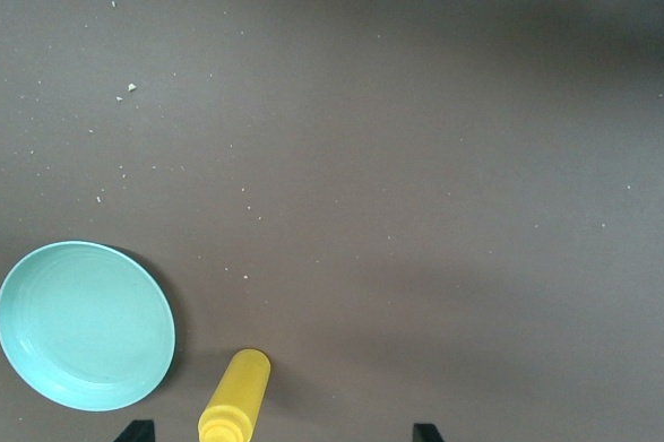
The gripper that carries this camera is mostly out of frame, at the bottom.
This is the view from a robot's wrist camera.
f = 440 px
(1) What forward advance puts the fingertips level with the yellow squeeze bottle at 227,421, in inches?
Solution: 7.4 in
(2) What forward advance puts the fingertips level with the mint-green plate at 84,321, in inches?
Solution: 13.2 in
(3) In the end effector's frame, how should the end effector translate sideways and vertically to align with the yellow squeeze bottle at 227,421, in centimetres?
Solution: left by 6.1 cm, down by 8.4 cm
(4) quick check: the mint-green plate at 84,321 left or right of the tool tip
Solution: left
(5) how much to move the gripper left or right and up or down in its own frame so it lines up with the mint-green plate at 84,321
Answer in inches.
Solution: left by 9.9 in, down by 1.3 in
